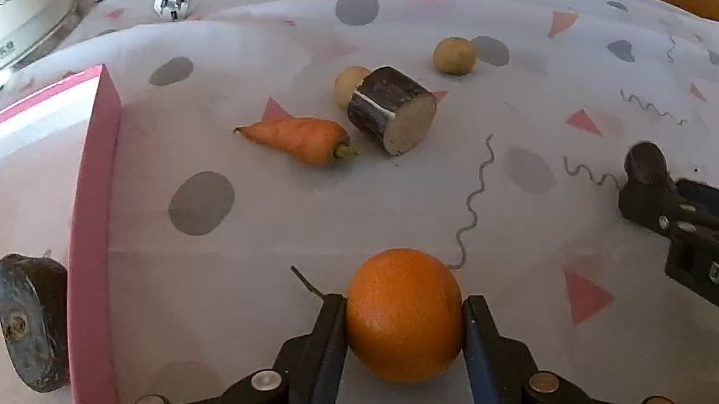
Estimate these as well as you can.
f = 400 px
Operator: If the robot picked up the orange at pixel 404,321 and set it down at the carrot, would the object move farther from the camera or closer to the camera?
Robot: farther
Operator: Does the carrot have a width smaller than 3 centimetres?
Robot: yes
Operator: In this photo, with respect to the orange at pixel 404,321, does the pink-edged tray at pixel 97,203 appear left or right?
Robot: left
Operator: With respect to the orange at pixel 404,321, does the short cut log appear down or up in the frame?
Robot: up
